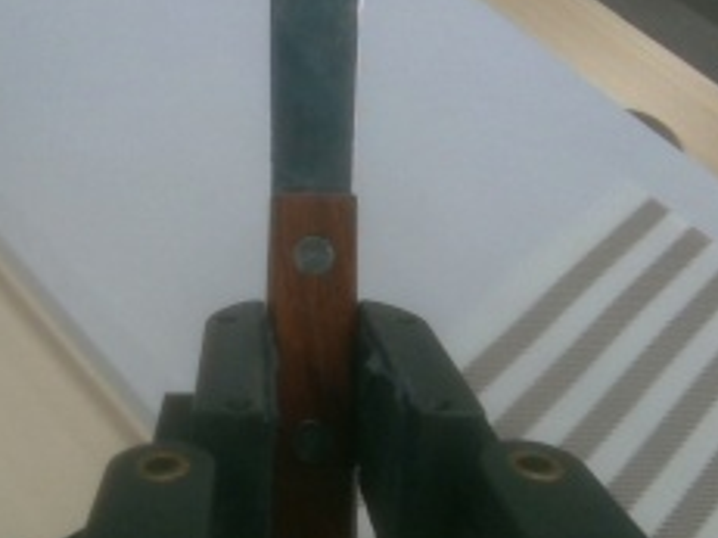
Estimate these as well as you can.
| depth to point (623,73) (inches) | 17 |
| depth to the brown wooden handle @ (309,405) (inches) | 3 |
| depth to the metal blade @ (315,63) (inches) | 4 |
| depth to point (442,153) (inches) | 13 |
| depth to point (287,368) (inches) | 3 |
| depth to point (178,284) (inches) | 11 |
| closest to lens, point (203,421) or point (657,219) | point (203,421) |
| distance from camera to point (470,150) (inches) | 14 |
